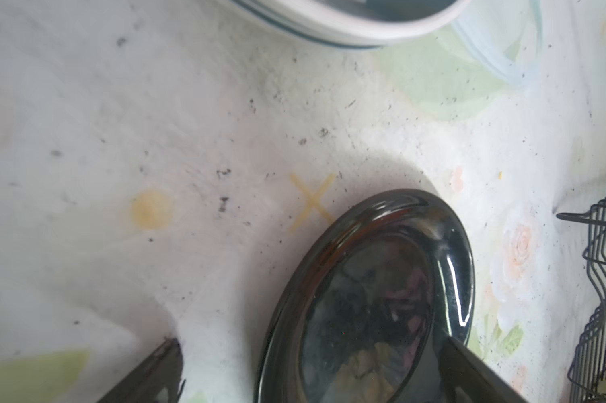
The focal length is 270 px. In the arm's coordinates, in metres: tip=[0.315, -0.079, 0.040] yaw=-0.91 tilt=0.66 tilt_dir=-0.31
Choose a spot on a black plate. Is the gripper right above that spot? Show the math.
Black plate: pixel (376, 299)
Spot straight below the gripper: (291, 338)
Offset right in the image ~ 0.055 m
Offset up in the image ~ -0.002 m
Image right, in the arm's axes = (cos(yaw), sin(yaw)) = (cos(-0.91), sin(-0.91)) = (0.614, -0.790)
Image up, in the arm's axes = (-sin(yaw), cos(yaw)) = (0.790, 0.614)
Move = offset right * image right + offset up * image up = 0.055 * (0.614, -0.790) + (-0.002) * (0.790, 0.614) = (0.032, -0.045) m
New position = tip + move = (0.315, -0.079) + (0.032, -0.045) = (0.347, -0.124) m
Distance to move = sqrt(0.032**2 + (-0.045)**2) = 0.055 m
Lined up (within 0.02 m)? 0.055 >= 0.02, so no
